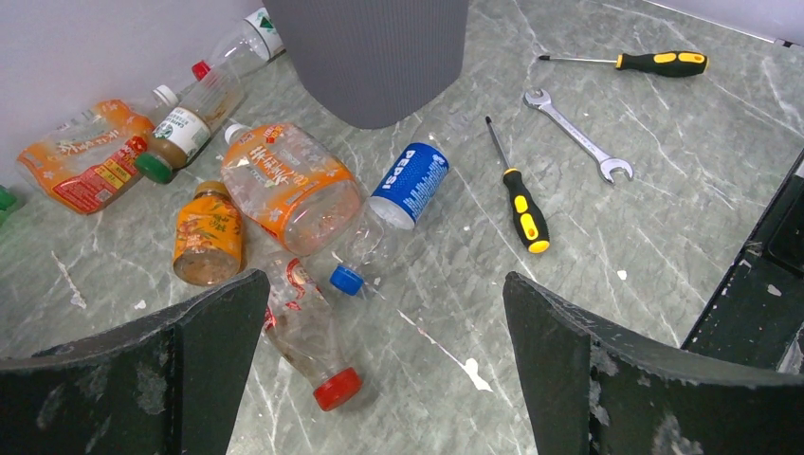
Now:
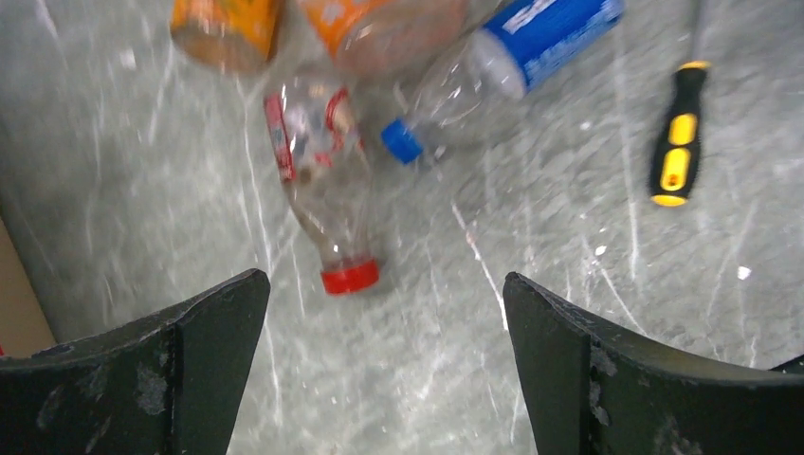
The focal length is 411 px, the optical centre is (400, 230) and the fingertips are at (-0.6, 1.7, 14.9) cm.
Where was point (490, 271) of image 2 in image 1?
[447, 349]
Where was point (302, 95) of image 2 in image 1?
[267, 267]
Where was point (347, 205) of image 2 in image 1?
[320, 334]
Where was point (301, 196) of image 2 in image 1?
[283, 335]
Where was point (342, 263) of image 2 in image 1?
[326, 376]
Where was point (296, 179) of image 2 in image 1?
[276, 323]
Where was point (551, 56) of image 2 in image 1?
[416, 192]
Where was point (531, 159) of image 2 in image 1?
[441, 261]
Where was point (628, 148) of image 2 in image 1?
[500, 230]
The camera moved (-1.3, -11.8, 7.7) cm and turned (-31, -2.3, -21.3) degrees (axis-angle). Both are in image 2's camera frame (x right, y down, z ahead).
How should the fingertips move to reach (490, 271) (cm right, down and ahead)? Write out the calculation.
Same point in image 1: (447, 349)
Lens distortion: small
Without the rotation = (447, 349) rotated by (31, 2.3, 21.3) degrees = (458, 138)
Disparity in y = 138 - 271 = -133 px
Pixels from centre = 138 - 230 = -92 px
Depth = (focal length * move down - pixels from centre * move ahead) / disparity = (411 * (-11.8) - (-92) * 7.7) / (-133) = (-4849.8 - (-708.4)) / (-133) = -4141.4 / (-133) = 31.1 cm
Right of the camera = (x - centre x) * depth / focal length = (490 - 400) * 31.1 / 411 = 6.8 cm
Down from the camera = (y - centre y) * depth / focal length = (271 - 230) * 31.1 / 411 = 3.1 cm
Offset = (right, down, depth) - fingertips = (6.8, 3.1, 31.1) - (-0.6, 1.7, 14.9) = (7.4, 1.4, 16.2) cm
Would closing now pinch that exact spot? no
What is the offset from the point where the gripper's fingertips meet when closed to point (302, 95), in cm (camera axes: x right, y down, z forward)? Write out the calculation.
Same point in image 1: (267, 267)
Lens distortion: small
Without the rotation = (267, 267) rotated by (31, 2.3, 21.3) degrees = (308, -21)
Disparity in y = -21 - 95 = -116 px
Pixels from centre = -21 - 230 = -251 px
Depth = (focal length * move down - pixels from centre * move ahead) / disparity = (411 * (-11.8) - (-251) * 7.7) / (-116) = (-4849.8 - (-1932.7)) / (-116) = -2917.1 / (-116) = 25.1 cm
Right of the camera = (x - centre x) * depth / focal length = (302 - 400) * 25.1 / 411 = -6.0 cm
Down from the camera = (y - centre y) * depth / focal length = (95 - 230) * 25.1 / 411 = -8.2 cm
Offset = (right, down, depth) - fingertips = (-6.0, -8.2, 25.1) - (-0.6, 1.7, 14.9) = (-5.4, -9.9, 10.2) cm
Would closing now pinch that exact spot? no
